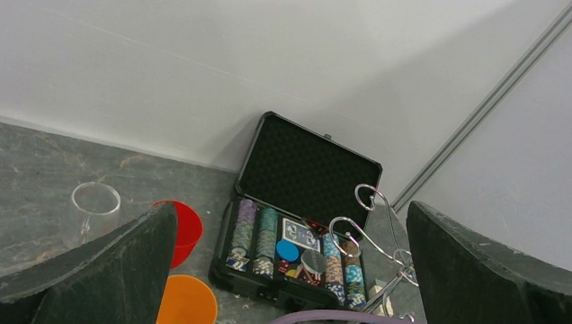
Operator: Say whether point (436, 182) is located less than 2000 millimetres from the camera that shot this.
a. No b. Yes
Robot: b
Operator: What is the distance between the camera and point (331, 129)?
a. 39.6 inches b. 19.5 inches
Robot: a
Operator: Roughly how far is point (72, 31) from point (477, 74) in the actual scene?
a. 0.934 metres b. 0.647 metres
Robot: a
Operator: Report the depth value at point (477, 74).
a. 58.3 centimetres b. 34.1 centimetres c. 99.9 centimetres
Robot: c
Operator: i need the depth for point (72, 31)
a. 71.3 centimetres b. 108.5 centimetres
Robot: a
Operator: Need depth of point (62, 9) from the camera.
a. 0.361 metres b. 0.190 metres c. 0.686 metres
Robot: c
